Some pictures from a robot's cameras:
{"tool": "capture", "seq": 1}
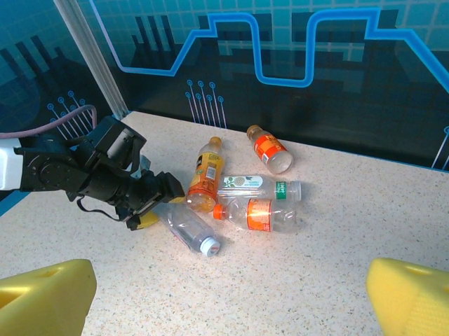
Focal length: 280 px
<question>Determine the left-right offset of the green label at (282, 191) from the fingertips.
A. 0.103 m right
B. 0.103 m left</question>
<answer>A.</answer>
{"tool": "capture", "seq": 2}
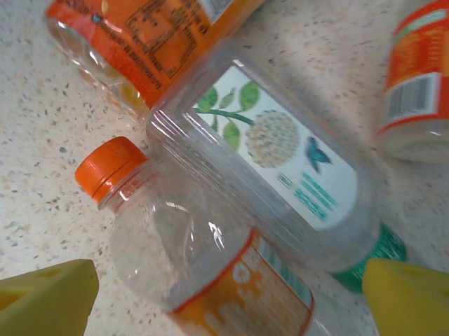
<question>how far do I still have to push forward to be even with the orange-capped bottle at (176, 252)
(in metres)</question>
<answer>0.010 m</answer>
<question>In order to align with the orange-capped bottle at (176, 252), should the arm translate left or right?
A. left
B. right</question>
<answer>A.</answer>
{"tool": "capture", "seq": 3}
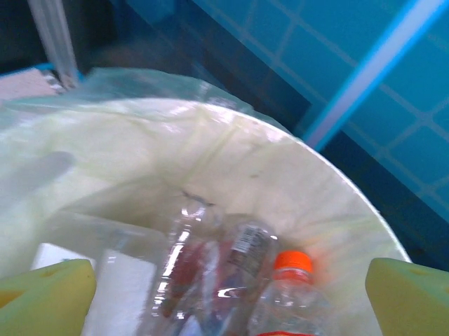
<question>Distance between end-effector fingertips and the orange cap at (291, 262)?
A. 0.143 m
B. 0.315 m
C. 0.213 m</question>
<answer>A.</answer>
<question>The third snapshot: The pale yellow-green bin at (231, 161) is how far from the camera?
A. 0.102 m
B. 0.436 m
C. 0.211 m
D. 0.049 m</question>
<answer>C.</answer>
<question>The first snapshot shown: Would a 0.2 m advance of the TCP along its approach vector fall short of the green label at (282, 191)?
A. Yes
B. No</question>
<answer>A.</answer>
